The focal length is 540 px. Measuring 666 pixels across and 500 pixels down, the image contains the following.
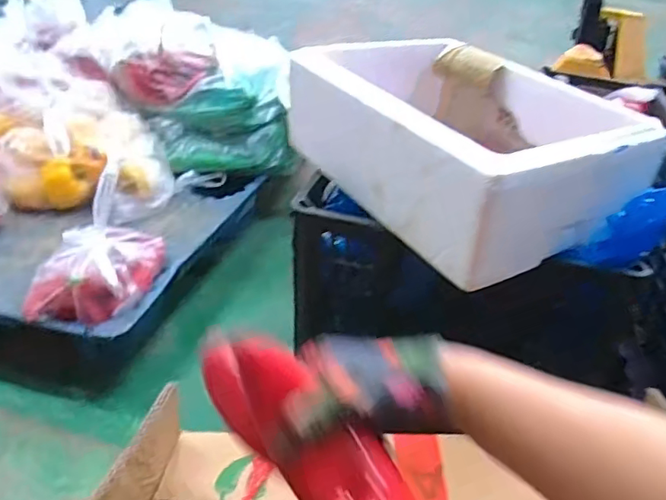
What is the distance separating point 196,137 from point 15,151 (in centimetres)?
36.1

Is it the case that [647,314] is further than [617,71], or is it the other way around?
[617,71]

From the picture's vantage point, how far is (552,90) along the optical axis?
728 mm

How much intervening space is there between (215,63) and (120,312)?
2.228 feet

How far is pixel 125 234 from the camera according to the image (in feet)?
3.448

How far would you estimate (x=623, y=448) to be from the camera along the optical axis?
261 millimetres

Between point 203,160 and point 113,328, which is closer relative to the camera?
point 113,328

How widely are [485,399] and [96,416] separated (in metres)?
0.825

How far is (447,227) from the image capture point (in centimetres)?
56.9

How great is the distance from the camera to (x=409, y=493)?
0.523 m

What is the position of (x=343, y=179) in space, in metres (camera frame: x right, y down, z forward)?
(0.017, -0.099, 0.756)

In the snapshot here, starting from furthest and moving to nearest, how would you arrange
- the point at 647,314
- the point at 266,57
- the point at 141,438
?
the point at 266,57 > the point at 647,314 > the point at 141,438

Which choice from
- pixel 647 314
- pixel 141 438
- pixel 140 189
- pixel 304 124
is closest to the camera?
pixel 141 438

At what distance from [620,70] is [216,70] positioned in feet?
6.423

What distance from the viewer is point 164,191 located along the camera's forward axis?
1.284 meters

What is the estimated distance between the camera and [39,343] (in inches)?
44.57

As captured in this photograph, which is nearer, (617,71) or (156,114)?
(156,114)

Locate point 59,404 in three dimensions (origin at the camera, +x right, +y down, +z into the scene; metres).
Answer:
(-0.462, 0.264, 0.989)

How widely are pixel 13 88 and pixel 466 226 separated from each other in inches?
43.68

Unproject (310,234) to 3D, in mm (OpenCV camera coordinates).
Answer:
(-30, -22, 788)

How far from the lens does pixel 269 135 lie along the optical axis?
1.369 metres

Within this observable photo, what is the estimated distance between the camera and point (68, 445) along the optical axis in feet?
2.990

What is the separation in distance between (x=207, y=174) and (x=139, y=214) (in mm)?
211
